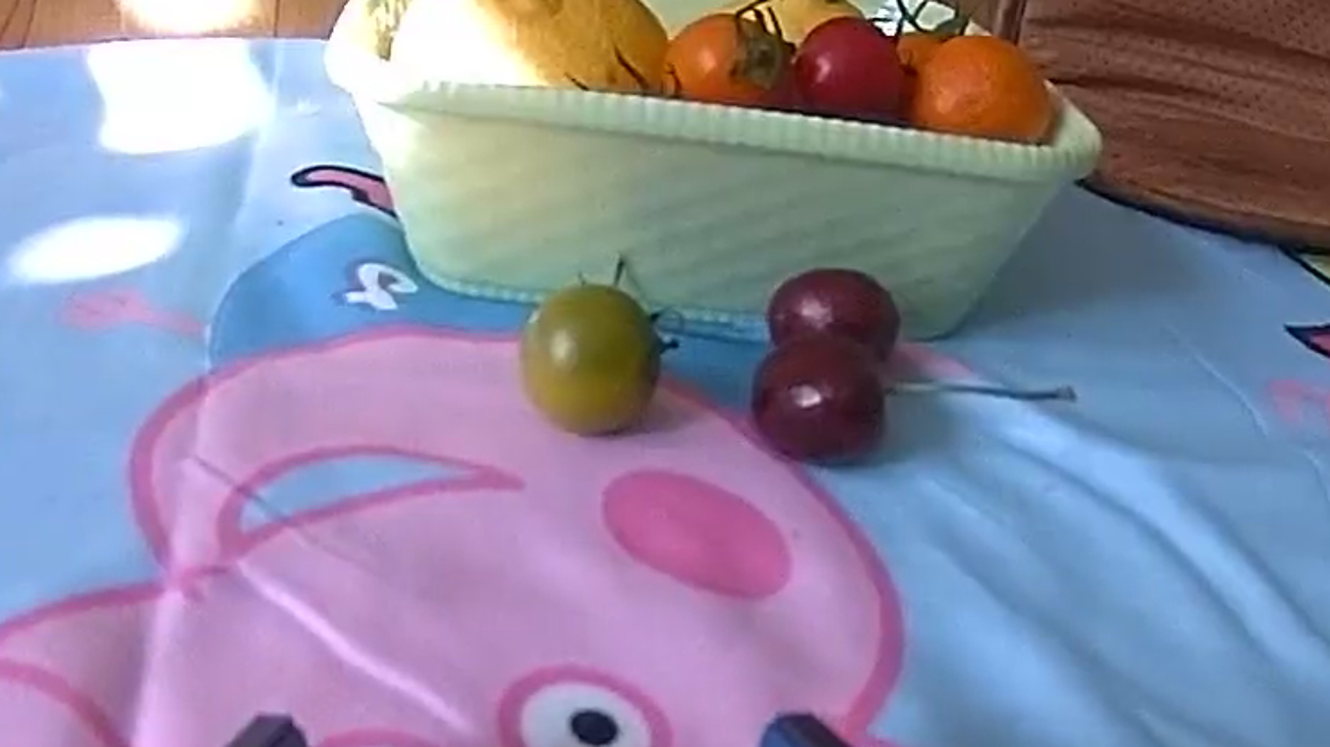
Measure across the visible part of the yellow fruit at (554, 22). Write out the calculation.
Physical size: about 6.1 cm
Opposite edges: (402, 14), (662, 28)
Size in the image = sqrt((662 - 402)^2 + (28 - 14)^2) = 260 px
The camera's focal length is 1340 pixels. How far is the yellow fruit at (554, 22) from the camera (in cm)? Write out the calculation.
Depth = focal length * physical size / size in the image = 1340 * 6.1 / 260 = 31.4 cm
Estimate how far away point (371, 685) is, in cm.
19.5
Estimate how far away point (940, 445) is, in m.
0.264
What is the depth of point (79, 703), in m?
0.183
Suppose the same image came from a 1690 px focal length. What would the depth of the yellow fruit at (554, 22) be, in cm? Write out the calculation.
Depth = focal length * physical size / size in the image = 1690 * 6.1 / 260 = 39.6 cm
